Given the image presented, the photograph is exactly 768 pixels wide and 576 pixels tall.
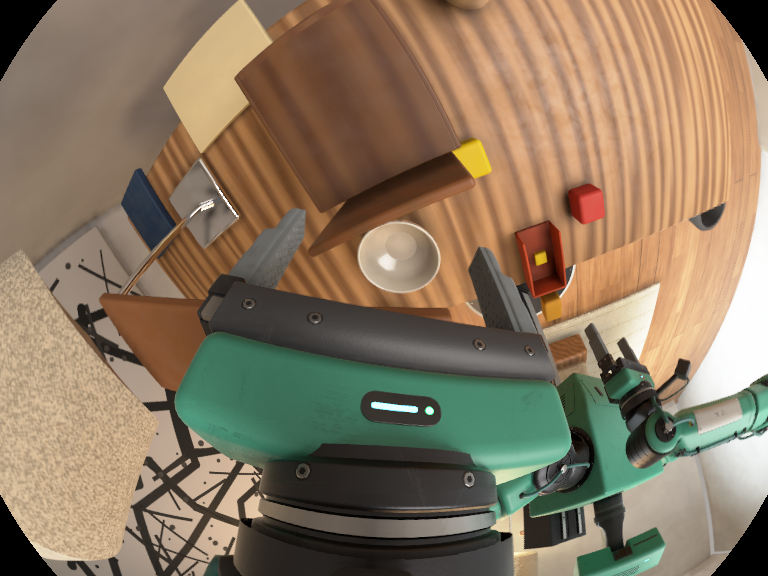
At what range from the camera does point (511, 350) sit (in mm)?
78

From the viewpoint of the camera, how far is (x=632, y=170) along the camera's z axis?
0.323 meters

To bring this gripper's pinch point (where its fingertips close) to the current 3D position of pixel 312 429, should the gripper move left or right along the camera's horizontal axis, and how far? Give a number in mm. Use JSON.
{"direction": "left", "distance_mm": 20}

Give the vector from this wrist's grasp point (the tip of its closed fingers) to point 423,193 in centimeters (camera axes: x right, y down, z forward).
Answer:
(2.5, -4.1, 2.6)

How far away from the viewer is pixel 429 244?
48.4 cm

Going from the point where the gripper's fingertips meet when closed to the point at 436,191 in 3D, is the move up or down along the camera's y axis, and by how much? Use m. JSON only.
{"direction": "up", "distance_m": 0.041}

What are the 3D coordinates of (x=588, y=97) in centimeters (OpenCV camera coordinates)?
(36.0, -33.6, 27.4)

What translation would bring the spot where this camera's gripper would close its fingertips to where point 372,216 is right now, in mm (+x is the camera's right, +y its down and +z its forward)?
(-14, -27, 42)

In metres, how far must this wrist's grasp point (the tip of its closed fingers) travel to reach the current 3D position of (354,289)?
0.449

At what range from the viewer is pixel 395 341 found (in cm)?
7.2

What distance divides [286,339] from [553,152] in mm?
506

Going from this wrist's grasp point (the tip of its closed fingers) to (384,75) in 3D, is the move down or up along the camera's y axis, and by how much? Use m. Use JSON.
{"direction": "up", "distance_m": 0.166}

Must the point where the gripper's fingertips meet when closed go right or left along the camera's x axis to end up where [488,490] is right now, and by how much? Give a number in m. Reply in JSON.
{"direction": "right", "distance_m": 0.018}

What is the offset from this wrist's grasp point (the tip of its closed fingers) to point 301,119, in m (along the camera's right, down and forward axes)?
(-0.089, -0.141, 0.058)

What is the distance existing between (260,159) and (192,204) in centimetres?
22.6

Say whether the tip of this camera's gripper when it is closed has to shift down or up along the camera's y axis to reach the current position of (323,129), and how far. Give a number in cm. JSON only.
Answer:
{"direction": "up", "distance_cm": 12.9}

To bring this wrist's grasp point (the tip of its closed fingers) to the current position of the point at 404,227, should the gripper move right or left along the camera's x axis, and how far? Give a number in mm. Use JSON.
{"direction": "right", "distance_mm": 33}

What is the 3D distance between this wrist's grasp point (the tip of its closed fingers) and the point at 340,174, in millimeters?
137

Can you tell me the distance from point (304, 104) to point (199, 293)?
741mm

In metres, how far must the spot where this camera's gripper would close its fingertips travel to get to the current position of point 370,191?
0.165
